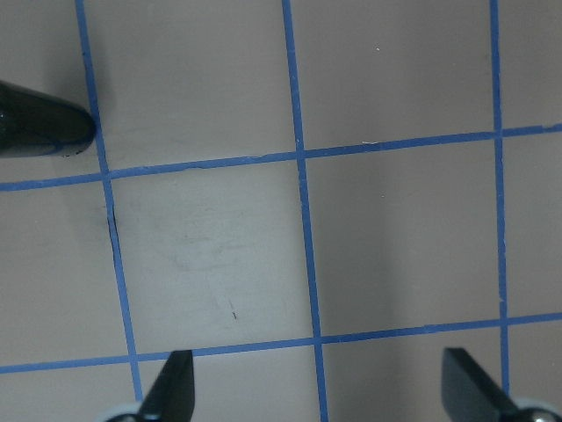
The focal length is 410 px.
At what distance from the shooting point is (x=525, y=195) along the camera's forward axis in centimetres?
50.1

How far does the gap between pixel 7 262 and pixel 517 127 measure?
0.656 m

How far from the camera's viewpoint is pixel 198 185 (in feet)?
1.642

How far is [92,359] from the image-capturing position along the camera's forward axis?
0.529m

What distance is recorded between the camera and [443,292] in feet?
1.695

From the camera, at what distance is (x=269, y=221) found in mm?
506

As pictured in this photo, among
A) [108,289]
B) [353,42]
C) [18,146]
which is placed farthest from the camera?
[108,289]

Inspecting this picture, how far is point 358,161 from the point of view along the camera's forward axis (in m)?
0.496

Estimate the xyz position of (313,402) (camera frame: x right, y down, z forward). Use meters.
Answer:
(0.037, 0.253, 0.535)

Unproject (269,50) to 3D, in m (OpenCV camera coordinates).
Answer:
(-0.018, -0.189, 0.480)

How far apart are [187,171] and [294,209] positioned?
14.0 centimetres

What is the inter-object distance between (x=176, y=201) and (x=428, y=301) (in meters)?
0.341

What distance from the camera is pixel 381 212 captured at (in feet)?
1.654

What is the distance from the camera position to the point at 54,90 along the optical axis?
1.600 feet

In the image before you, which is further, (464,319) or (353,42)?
(464,319)

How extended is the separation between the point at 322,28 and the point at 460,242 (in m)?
0.310

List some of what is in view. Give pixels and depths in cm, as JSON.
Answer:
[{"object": "loose bottle", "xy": [42, 123], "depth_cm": 38.8}]
